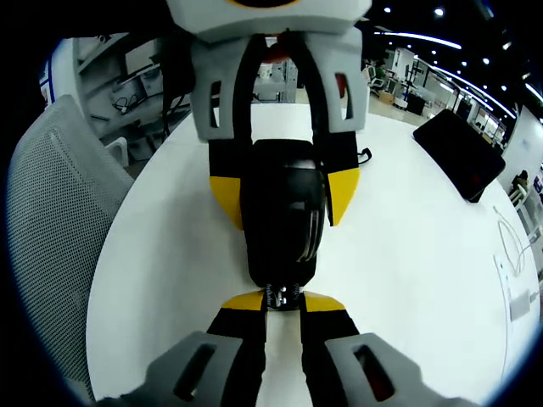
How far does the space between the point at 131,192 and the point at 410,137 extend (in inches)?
22.32

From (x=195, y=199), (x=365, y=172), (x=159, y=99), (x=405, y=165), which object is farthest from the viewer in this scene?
(x=159, y=99)

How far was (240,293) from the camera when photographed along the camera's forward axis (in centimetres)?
12.4

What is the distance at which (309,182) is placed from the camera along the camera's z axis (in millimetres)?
85

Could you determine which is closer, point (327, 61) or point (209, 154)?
point (327, 61)

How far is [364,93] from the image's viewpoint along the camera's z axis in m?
0.07

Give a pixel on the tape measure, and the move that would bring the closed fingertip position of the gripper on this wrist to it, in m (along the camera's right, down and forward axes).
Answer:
[284, 213], offset (-0.001, -0.060, -0.040)

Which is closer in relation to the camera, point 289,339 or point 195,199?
point 289,339

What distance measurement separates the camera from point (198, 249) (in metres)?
0.14

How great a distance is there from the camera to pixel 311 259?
106 millimetres

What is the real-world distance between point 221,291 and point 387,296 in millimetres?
137

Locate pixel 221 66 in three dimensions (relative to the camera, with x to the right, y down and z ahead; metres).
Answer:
(-0.030, -0.076, 0.071)

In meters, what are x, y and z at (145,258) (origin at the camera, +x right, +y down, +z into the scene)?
(-0.128, 0.048, 0.134)

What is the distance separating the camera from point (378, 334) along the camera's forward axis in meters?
0.10

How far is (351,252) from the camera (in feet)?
0.49

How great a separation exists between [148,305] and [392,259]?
0.735 ft

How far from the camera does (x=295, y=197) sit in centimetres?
8.4

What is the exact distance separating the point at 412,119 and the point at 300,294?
173.42 inches
